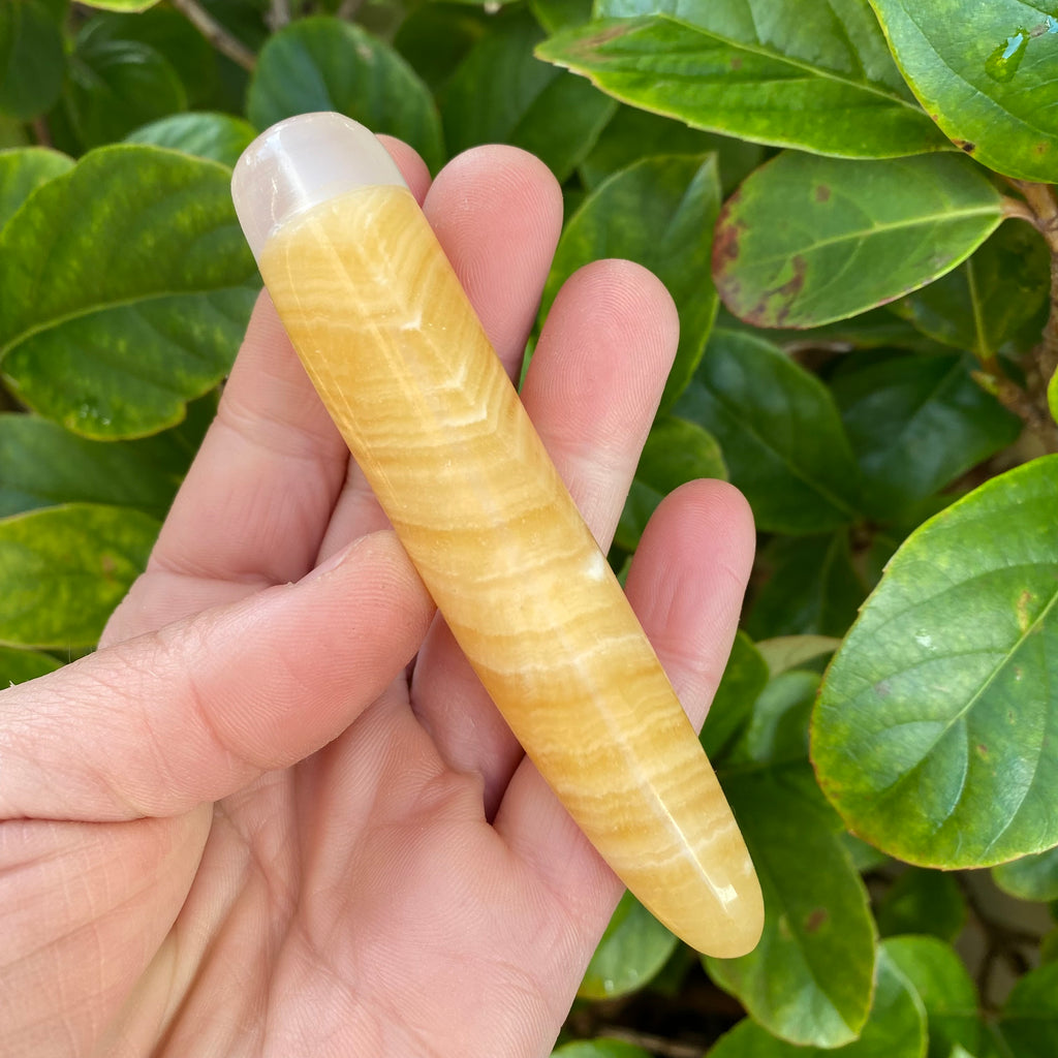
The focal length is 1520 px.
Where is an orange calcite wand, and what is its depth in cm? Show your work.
Position in the image: (494, 521)
Endpoints: (278, 127), (736, 953)
Size in pixels = sqrt((736 - 278)^2 + (953 - 127)^2) = 944 px
Actual size: about 13.0 cm
Distance = focal length * actual size / size in pixels = 1520 * 13.0 / 944 = 20.9 cm
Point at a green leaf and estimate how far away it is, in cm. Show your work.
Position in the image: (756, 73)
Endpoints: (550, 38), (928, 118)
Size in pixels = sqrt((928 - 550)^2 + (118 - 38)^2) = 386 px
Actual size: about 5.7 cm
Distance = focal length * actual size / size in pixels = 1520 * 5.7 / 386 = 22.4 cm
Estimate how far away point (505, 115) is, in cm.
28.3
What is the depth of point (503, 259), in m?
0.234
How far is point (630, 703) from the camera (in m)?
0.211
